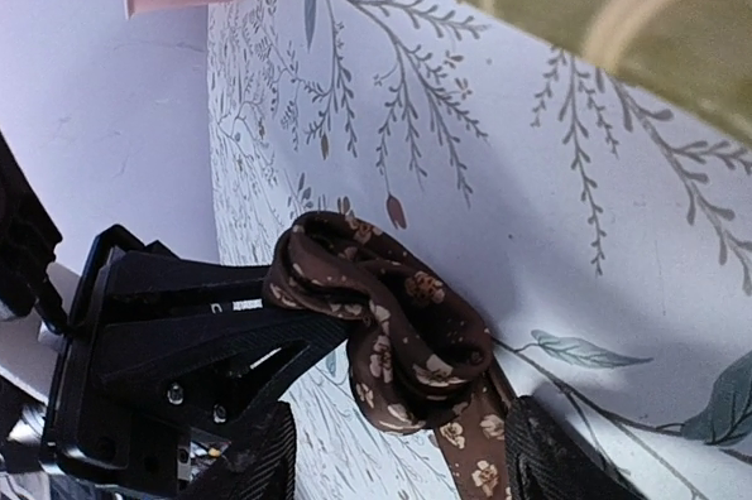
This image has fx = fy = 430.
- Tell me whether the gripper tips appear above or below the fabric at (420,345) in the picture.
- Below.
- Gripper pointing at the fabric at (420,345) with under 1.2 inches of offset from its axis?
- yes
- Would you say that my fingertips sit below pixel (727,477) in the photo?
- No.
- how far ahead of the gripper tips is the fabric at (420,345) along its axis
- Approximately 7 millimeters.
